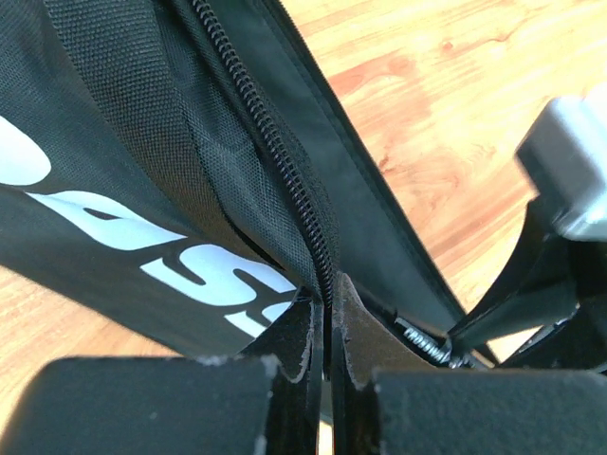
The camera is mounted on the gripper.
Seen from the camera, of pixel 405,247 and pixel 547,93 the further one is pixel 547,93.
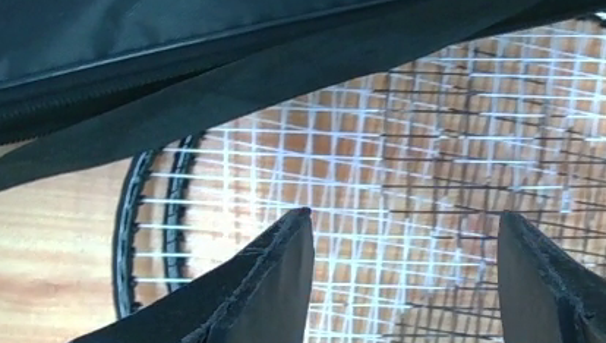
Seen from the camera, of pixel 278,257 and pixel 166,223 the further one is pixel 166,223.
